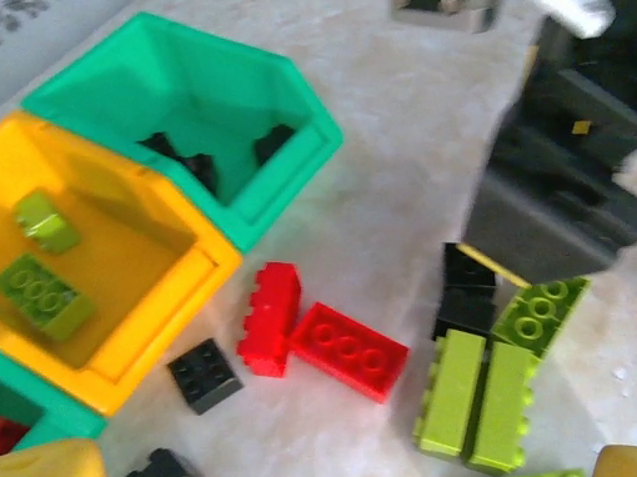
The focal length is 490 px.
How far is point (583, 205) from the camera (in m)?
0.17
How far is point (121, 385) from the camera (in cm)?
26.6
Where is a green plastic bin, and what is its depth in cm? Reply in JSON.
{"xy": [160, 74], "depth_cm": 40.0}
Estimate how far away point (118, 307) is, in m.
0.33
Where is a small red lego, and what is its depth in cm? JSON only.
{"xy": [335, 342], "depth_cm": 28.7}
